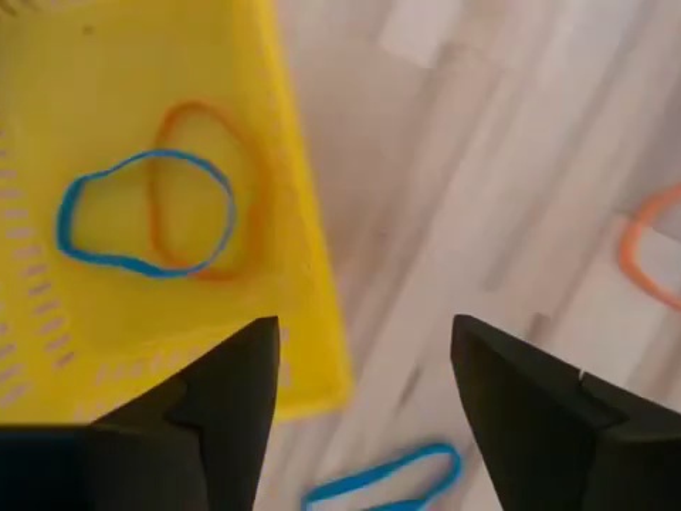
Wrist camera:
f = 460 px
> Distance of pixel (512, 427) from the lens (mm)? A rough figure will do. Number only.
79
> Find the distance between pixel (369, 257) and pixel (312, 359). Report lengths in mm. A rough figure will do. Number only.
55
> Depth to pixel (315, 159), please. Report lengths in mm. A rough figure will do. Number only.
176
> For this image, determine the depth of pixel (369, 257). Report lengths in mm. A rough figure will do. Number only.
184
